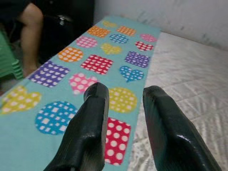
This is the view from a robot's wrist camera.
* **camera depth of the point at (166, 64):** 849 mm
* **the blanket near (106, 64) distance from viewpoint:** 746 mm
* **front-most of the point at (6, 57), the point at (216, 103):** The point at (216, 103)
